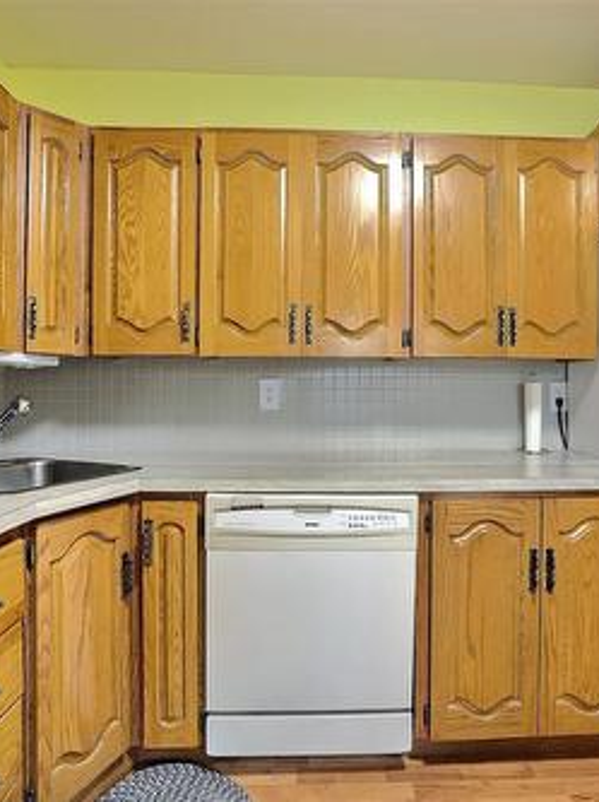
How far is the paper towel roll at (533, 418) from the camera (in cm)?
234.4
